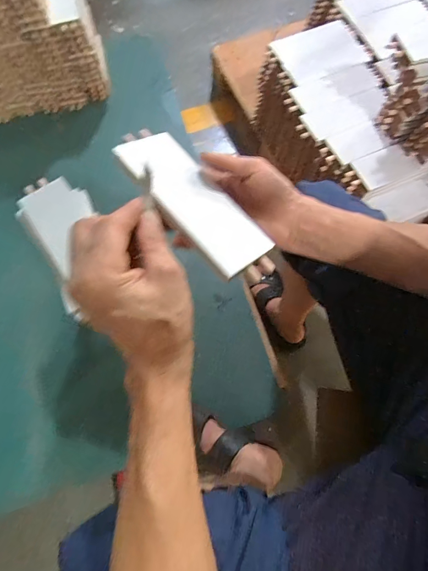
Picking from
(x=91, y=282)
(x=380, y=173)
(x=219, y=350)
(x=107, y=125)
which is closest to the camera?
(x=91, y=282)

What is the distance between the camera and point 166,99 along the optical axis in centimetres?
100.4

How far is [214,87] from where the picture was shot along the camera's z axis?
1.064 m

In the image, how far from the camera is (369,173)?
1.923ft

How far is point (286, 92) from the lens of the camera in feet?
2.169

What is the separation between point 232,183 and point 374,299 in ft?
0.861

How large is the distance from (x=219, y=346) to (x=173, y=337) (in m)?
0.529

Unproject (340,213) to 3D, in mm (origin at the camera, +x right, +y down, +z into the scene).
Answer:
(139, -80, 361)

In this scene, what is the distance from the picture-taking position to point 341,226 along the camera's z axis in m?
0.354

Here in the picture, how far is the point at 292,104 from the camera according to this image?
64.4 centimetres

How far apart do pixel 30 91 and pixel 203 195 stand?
0.820 metres

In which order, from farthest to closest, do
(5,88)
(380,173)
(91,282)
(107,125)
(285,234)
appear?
(107,125), (5,88), (380,173), (285,234), (91,282)

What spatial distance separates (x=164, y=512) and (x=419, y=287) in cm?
32.9

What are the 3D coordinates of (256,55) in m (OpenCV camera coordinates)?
(0.132, -0.692, 0.986)

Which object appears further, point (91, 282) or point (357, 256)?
point (357, 256)

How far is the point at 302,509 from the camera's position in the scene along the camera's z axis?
1.144ft

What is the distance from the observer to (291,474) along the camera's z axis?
0.763m

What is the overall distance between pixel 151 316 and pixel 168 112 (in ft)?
3.007

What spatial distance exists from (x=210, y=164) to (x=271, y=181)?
66 millimetres

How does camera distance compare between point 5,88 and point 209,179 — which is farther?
point 5,88

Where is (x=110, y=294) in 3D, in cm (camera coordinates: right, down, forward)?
(-6.5, 0.5, 22.5)

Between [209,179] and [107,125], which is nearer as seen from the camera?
[209,179]

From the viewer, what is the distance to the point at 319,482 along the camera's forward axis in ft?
1.212
